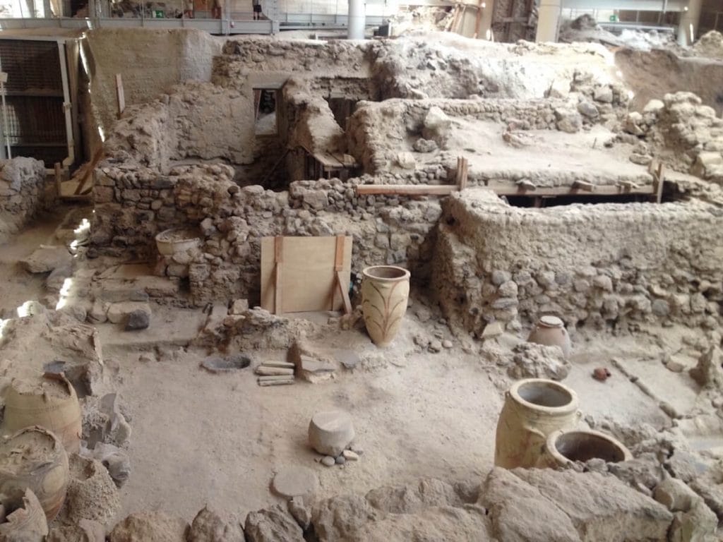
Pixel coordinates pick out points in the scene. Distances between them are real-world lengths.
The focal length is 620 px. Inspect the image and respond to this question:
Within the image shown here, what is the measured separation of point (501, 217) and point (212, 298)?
149 inches

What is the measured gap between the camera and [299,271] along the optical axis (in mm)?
7883

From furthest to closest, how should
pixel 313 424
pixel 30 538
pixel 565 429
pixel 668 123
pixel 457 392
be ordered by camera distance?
pixel 668 123
pixel 457 392
pixel 313 424
pixel 565 429
pixel 30 538

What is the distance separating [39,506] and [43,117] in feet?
39.3

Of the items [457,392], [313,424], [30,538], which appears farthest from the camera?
[457,392]

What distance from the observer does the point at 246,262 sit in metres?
8.01

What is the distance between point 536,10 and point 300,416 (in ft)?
60.4

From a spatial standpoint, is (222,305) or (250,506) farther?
(222,305)

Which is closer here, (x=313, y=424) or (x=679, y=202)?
(x=313, y=424)

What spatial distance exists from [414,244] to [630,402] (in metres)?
3.37

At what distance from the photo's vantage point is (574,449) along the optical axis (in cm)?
427

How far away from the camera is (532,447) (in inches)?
176

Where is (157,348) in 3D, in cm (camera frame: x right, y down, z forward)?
(-233, 89, 713)

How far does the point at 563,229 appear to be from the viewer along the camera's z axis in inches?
299

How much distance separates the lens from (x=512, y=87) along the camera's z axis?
12.5m

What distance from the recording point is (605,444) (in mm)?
4164

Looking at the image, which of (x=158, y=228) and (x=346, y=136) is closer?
(x=158, y=228)

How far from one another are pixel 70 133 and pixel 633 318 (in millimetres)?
11307

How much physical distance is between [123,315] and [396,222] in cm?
364

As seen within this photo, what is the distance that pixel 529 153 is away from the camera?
9.84m

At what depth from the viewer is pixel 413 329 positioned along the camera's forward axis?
25.0 feet

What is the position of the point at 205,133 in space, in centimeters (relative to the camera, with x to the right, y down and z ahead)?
(-296, -262, 1180)

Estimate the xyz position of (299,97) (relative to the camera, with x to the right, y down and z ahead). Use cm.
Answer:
(-114, -317, 1140)
